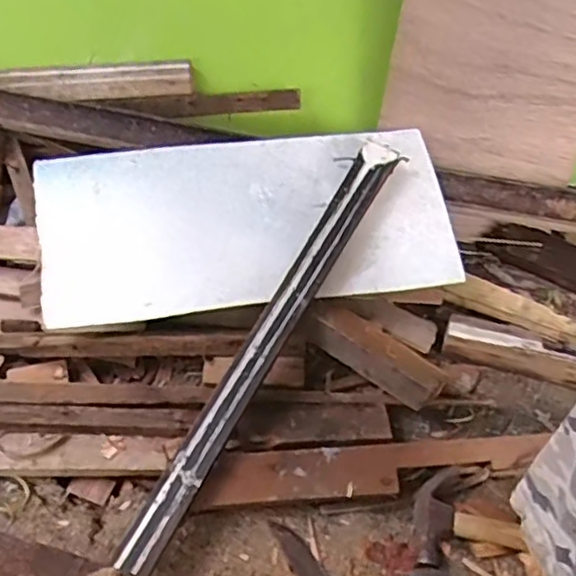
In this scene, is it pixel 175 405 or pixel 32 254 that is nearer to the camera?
pixel 175 405

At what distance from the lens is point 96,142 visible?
40.21 inches

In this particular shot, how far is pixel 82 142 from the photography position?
40.14 inches

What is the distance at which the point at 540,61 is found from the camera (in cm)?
102.6

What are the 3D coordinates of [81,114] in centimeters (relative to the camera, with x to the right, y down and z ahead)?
(-33.0, -27.9, 103.4)

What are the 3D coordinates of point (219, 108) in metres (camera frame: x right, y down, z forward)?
(-0.114, -0.299, 1.079)

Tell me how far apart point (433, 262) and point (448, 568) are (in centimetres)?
40.8

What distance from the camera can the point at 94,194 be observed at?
939mm

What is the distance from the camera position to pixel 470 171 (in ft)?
3.494

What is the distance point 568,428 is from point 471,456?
27.7 cm

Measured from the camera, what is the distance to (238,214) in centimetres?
96.1

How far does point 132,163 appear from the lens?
3.160 feet

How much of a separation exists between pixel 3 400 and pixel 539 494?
0.658 metres

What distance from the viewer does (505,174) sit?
1096mm

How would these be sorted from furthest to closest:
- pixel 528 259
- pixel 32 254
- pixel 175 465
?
pixel 528 259 > pixel 32 254 > pixel 175 465

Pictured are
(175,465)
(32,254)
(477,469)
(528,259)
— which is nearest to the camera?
(175,465)

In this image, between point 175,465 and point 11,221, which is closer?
point 175,465

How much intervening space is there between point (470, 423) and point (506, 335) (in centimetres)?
15.3

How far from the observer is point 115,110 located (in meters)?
1.032

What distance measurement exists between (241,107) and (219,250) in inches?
11.25

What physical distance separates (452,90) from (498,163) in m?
0.148

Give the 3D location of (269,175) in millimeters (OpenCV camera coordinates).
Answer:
(-28, -172, 990)

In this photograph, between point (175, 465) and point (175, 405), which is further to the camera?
point (175, 405)
